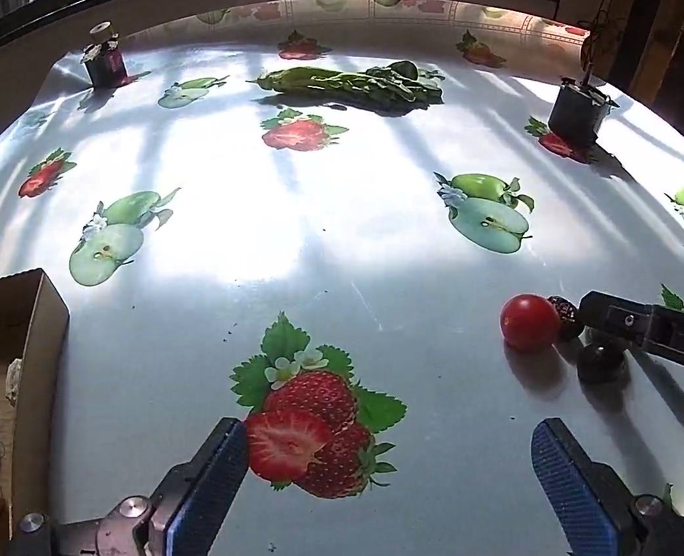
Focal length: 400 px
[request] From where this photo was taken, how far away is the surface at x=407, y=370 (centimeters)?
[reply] 18.7
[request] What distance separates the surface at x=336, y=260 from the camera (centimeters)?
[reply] 23.3
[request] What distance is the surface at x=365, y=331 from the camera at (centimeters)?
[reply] 20.1
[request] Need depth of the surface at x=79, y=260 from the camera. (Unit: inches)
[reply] 9.3
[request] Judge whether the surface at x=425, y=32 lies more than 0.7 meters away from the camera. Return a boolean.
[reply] false
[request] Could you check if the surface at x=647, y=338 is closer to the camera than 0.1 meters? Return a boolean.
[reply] false
